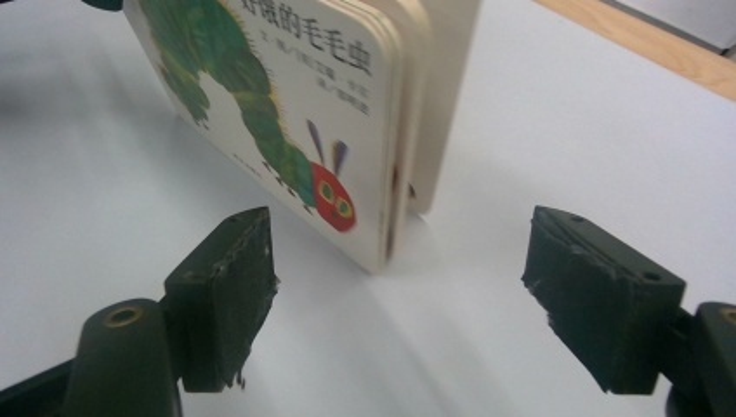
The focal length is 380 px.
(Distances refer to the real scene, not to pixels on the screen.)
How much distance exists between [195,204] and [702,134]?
0.320 meters

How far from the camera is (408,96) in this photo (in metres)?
0.106

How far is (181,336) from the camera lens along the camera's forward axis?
2.60 inches

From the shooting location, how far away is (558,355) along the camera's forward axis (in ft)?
0.541

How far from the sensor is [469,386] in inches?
6.20

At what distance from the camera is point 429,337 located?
169mm

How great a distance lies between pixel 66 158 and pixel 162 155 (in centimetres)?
5.9

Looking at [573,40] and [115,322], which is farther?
[573,40]

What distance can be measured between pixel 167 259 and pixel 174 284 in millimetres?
145

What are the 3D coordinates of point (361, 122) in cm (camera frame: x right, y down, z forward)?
(-0.2, -2.6, 11.3)

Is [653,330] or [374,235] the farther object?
[374,235]

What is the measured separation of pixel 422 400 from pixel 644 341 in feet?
0.351

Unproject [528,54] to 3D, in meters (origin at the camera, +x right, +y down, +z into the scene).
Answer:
(0.127, -0.121, 0.296)

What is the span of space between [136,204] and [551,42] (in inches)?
12.80

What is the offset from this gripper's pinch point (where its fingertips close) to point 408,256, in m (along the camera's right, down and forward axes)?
(0.012, 0.018, 0.080)

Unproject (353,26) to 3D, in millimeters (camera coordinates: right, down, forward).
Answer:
(-3, -44, 92)

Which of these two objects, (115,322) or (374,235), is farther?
(374,235)

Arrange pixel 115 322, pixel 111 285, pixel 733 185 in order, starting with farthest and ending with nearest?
1. pixel 733 185
2. pixel 111 285
3. pixel 115 322

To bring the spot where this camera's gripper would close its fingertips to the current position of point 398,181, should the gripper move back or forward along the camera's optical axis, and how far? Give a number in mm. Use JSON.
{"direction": "forward", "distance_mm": 22}

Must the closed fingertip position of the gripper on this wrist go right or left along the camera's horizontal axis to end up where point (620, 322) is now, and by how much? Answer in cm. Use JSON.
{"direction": "right", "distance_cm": 3.7}

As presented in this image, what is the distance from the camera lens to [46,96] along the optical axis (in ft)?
0.879

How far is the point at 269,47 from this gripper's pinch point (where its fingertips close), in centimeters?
7.2

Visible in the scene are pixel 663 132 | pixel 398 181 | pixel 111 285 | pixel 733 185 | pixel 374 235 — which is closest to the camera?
pixel 398 181

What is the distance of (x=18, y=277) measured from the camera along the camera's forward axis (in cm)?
18.6

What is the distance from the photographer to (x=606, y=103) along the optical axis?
263mm

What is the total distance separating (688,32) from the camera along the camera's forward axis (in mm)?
1329
